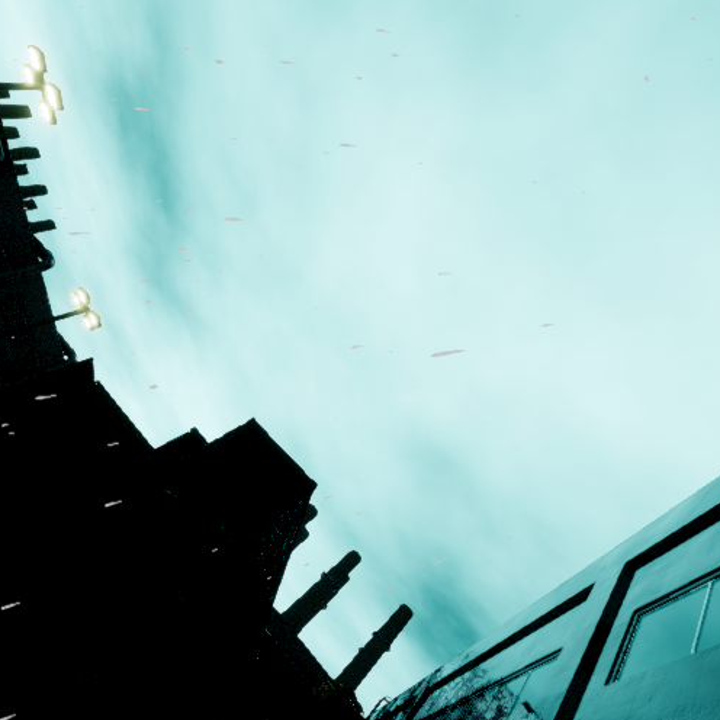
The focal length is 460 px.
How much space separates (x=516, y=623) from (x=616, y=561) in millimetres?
4359

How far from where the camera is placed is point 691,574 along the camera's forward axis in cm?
674

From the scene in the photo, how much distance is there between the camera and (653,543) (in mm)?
8173

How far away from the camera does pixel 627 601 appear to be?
25.9 feet

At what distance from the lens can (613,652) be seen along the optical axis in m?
6.99

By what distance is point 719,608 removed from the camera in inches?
228

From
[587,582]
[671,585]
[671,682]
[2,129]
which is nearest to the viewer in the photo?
[671,682]

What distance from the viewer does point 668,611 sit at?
6792 millimetres

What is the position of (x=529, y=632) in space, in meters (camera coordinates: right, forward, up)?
(4.17, 11.25, -6.74)

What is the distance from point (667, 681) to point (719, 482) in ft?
12.5

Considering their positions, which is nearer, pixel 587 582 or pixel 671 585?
pixel 671 585

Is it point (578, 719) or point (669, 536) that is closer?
point (578, 719)

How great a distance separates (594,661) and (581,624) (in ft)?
3.59

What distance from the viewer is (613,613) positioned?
25.7 feet

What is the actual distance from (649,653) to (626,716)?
3.95ft

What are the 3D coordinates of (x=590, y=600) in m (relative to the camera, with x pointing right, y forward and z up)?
(4.43, 8.78, -4.65)

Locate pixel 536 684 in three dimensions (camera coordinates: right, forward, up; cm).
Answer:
(349, 899, -644)

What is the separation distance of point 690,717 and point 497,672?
776cm

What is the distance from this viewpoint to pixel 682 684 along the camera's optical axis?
508cm

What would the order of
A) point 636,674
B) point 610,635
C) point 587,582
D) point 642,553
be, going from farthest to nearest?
point 587,582, point 642,553, point 610,635, point 636,674

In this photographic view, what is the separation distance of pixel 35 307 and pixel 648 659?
191 ft

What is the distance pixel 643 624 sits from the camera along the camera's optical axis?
7.13m

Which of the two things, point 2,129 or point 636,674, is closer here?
point 636,674
